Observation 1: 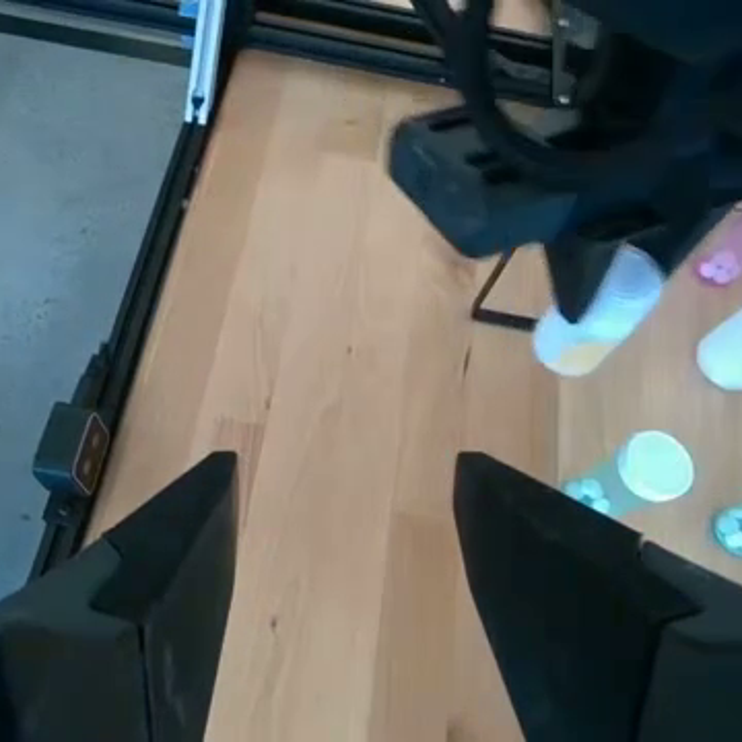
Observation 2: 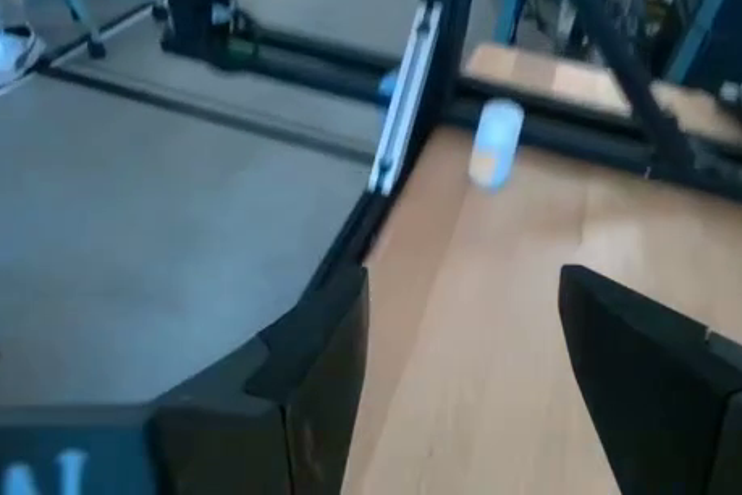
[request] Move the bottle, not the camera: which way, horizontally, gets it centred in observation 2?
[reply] Left.
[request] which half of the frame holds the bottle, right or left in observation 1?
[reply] Right.
